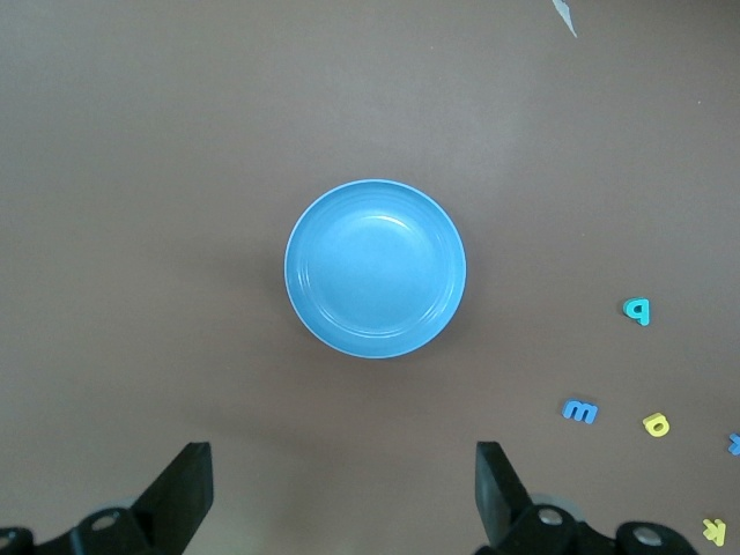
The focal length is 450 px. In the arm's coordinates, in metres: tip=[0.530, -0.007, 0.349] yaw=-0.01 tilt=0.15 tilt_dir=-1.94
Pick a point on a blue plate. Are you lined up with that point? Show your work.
Blue plate: at (376, 254)
Going straight down, the gripper lands at: (380, 268)
Error right in the picture ≈ -0.004 m
Error up in the picture ≈ 0.015 m
Picture right, in the arm's axes = (cos(yaw), sin(yaw)) = (cos(-0.01), sin(-0.01)) = (1.000, -0.010)
Picture up, in the arm's axes = (-sin(yaw), cos(yaw)) = (0.010, 1.000)
Move = error right · picture right + error up · picture up = -0.004 · (1.000, -0.010) + 0.015 · (0.010, 1.000) = (-0.004, 0.015) m
Goal = tip + move = (0.530, -0.007) + (-0.004, 0.015) = (0.526, 0.008) m
Distance to move = √((-0.004)² + 0.015²) = 0.016 m
Lined up (within 0.02 m)? 0.016 < 0.02, so yes
